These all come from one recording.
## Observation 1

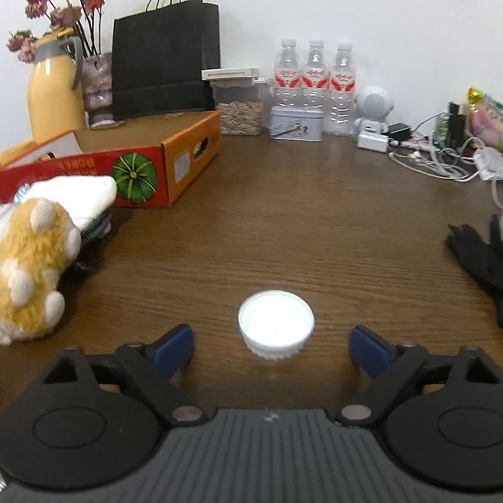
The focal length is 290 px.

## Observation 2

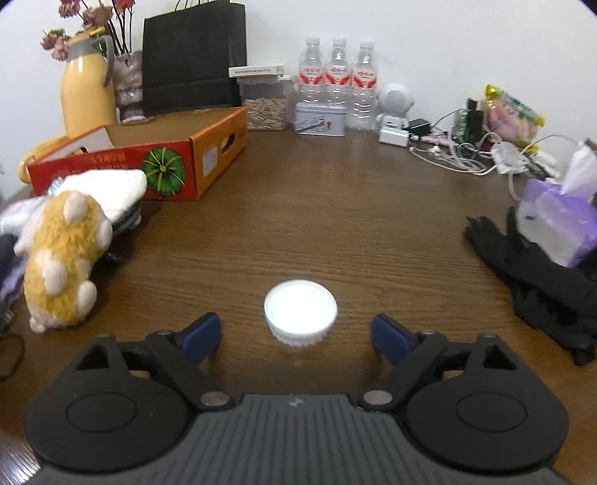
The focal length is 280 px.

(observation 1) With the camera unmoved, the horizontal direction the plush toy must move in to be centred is right.
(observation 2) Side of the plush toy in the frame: left.
